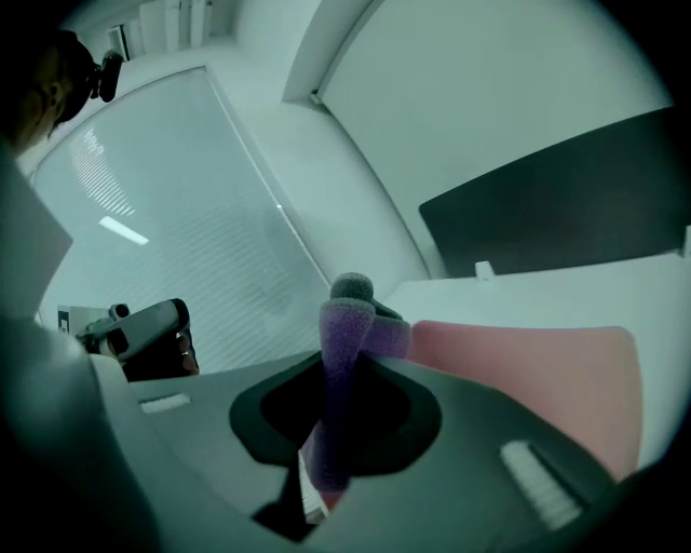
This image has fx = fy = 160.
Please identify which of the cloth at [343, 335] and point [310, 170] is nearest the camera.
cloth at [343, 335]

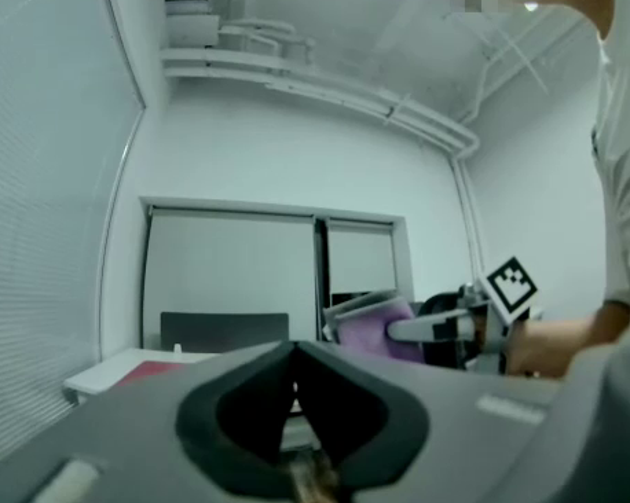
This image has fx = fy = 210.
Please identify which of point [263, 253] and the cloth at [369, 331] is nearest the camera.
cloth at [369, 331]

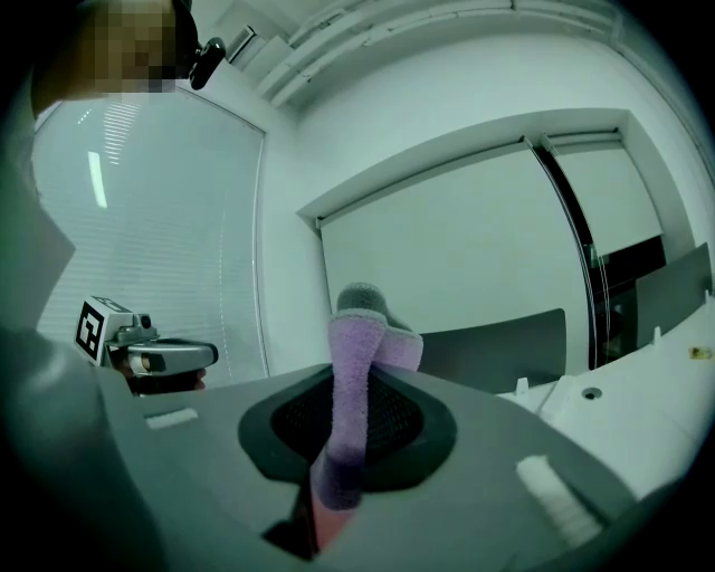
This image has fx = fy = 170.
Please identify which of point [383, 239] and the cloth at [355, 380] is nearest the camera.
cloth at [355, 380]

